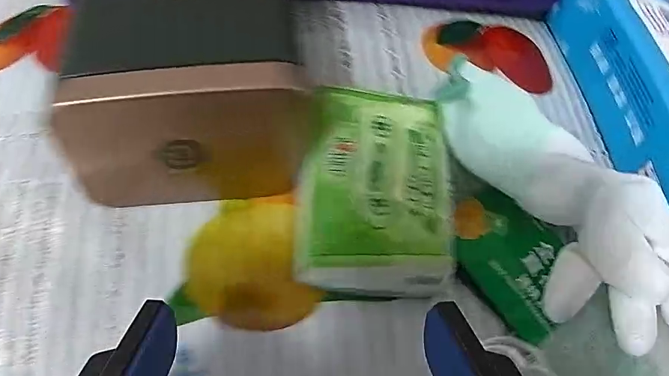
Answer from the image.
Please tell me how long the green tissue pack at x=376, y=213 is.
7.4 centimeters.
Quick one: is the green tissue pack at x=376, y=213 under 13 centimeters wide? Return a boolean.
True
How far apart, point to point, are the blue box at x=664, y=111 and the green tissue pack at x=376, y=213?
15.5 centimeters.
